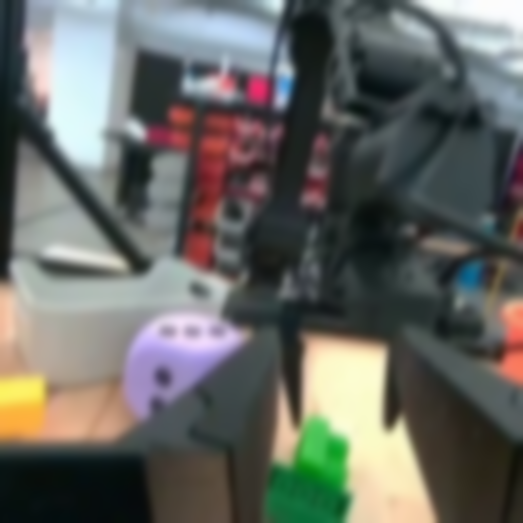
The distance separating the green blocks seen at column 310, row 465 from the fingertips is 26.3 cm.
